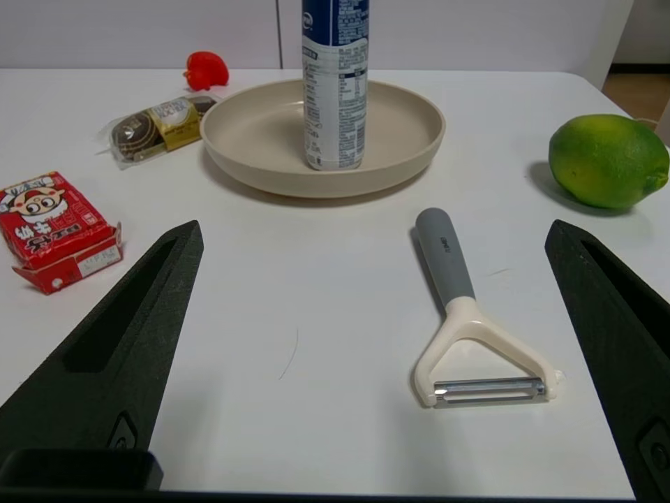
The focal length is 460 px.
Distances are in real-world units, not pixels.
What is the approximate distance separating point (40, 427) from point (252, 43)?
2.049 feet

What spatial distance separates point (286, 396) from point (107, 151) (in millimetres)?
323

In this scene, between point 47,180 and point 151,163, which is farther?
point 151,163

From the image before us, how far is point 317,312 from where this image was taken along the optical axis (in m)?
0.26

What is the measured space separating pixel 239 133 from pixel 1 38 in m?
0.45

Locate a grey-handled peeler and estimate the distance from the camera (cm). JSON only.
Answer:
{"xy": [463, 300], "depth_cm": 24.2}

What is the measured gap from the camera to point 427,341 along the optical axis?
0.24 meters

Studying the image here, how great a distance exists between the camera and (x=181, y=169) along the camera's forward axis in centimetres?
39.4

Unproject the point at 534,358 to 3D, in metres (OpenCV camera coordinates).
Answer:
(0.097, 0.052, 0.219)

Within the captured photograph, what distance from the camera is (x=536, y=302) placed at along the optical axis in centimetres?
26.6

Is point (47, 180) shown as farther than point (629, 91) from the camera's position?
No

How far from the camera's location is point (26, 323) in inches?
9.97

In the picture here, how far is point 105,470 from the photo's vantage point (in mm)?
61

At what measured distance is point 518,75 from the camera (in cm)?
59.9

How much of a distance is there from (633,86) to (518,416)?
3.85 metres

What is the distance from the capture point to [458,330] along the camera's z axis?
23.3 centimetres

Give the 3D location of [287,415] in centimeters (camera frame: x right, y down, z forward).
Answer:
(-2.2, 7.6, 20.9)

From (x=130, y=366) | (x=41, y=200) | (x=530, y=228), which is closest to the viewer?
(x=130, y=366)
